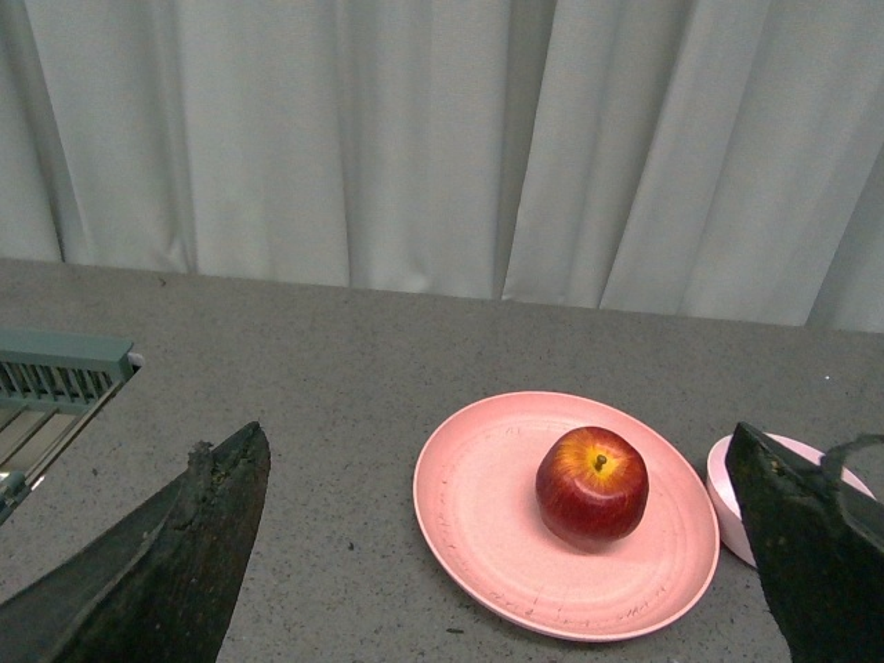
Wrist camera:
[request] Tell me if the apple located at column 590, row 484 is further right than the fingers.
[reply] Yes
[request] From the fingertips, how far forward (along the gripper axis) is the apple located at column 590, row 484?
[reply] 193 millimeters
